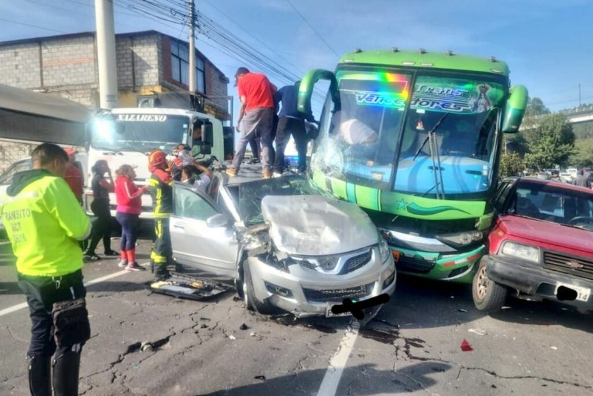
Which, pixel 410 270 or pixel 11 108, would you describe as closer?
pixel 410 270

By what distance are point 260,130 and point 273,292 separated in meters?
4.05

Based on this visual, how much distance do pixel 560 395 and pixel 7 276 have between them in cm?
740

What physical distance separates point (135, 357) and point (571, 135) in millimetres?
46808

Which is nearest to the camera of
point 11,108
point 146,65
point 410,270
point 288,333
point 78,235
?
point 78,235

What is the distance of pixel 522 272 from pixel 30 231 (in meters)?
4.68

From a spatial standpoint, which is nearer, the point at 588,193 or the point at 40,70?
the point at 588,193

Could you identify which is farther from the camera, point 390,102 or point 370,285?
point 390,102

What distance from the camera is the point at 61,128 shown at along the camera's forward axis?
11516mm

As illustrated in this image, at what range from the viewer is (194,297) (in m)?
5.77

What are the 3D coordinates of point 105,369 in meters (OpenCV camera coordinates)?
(-1.60, 1.43, 3.90)

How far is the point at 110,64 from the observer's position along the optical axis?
49.5ft

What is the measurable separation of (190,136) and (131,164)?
129 centimetres

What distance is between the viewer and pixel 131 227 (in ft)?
23.7

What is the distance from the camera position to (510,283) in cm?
511

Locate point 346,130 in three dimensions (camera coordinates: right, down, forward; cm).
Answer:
(72, -97, 669)

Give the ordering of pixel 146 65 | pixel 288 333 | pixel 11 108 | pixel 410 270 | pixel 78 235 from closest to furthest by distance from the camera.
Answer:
pixel 78 235
pixel 288 333
pixel 410 270
pixel 11 108
pixel 146 65

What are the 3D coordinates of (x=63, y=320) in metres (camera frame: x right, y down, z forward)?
(-1.44, 0.76, 2.88)

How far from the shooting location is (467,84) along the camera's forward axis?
6359mm

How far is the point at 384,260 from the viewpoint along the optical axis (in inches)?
199

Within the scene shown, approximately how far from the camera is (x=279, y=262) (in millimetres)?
4766

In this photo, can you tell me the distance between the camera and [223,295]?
6.02 metres

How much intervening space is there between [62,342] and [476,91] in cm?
571
